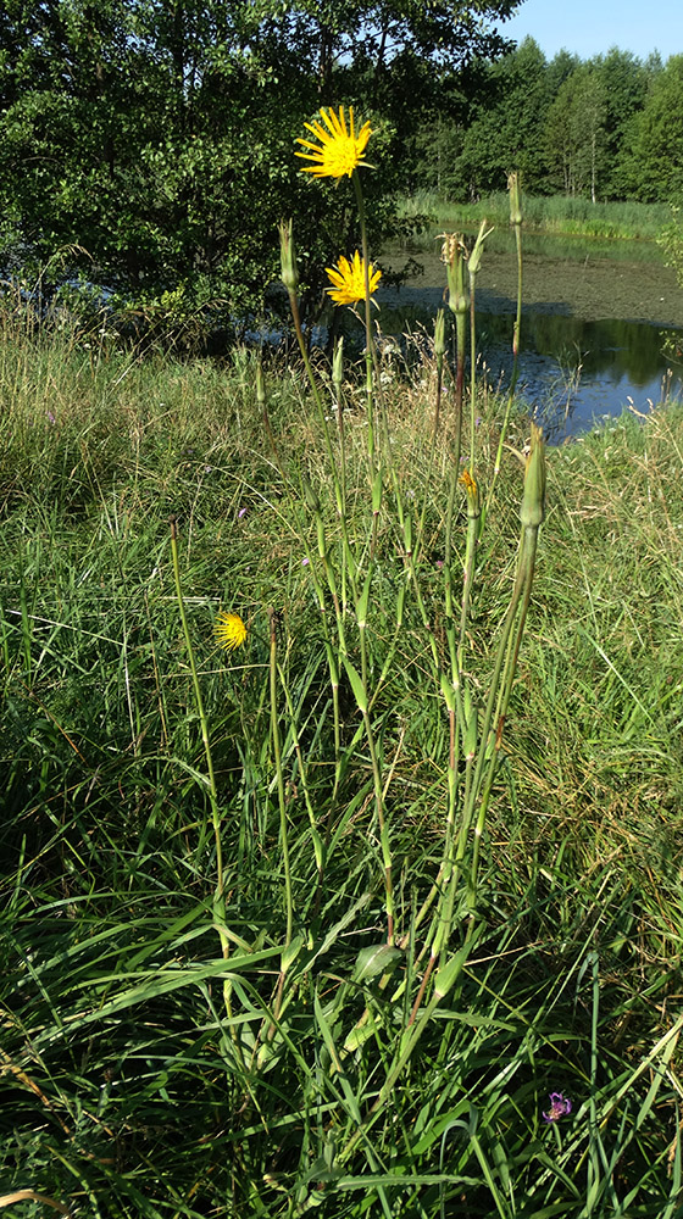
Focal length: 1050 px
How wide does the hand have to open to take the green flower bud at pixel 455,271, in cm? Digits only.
1.3

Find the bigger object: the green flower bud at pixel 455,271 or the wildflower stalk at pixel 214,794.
wildflower stalk

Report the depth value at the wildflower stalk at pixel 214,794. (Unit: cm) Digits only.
80.5

